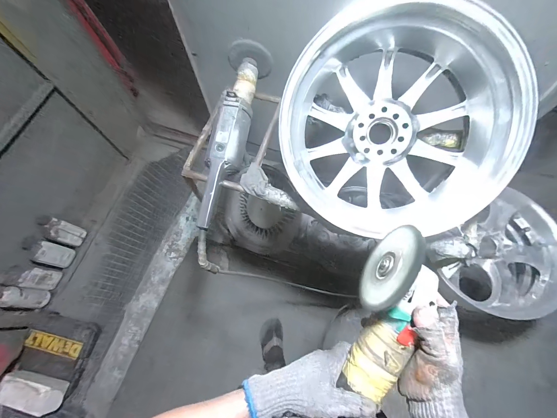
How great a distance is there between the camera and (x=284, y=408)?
325 mm

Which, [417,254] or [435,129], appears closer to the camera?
[417,254]

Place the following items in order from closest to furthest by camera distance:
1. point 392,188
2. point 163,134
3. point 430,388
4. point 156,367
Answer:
point 430,388
point 392,188
point 156,367
point 163,134

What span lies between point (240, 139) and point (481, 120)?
22.33 inches

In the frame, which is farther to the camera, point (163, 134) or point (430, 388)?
point (163, 134)

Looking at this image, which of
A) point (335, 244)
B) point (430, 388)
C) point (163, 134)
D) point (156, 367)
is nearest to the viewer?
point (430, 388)

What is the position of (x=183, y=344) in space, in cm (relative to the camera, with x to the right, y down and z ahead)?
(-43.7, 62.0, 116.2)

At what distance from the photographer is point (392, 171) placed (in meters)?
0.681

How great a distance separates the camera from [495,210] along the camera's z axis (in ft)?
3.041

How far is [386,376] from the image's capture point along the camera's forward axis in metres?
0.342

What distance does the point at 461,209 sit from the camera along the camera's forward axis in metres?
0.547

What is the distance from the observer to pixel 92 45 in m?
1.100

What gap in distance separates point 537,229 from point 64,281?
6.609 ft

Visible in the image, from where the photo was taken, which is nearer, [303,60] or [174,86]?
[303,60]

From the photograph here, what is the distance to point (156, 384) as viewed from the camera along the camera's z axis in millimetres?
1095

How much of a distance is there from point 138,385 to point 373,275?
1.227 m

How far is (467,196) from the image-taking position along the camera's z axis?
1.823ft

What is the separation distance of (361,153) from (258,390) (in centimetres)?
57.5

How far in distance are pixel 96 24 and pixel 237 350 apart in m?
1.555

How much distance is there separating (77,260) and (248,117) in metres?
1.177

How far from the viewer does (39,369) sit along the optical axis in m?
1.001

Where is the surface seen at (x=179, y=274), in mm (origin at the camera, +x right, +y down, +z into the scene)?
(-490, 325, 1249)

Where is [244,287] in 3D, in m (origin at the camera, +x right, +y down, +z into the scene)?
(-0.164, 0.373, 1.206)
